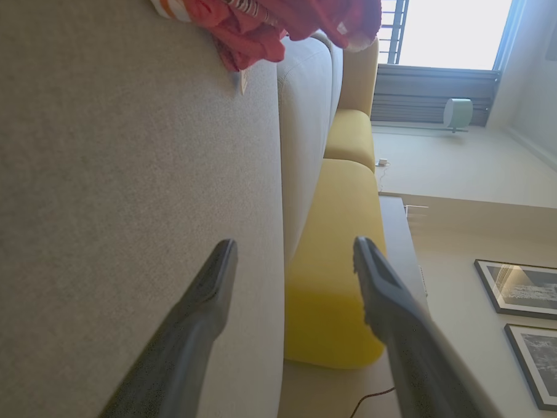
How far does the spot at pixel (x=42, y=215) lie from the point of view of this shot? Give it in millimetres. 108
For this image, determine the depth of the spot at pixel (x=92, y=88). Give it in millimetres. 114
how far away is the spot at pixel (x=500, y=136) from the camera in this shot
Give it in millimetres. 2992
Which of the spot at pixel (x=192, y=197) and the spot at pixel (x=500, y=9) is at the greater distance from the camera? spot at pixel (x=500, y=9)
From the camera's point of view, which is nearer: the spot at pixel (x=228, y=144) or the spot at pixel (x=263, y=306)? spot at pixel (x=228, y=144)
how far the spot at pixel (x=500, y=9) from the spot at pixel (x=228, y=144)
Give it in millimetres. 4089
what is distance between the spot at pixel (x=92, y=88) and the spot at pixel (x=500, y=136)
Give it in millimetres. 3804
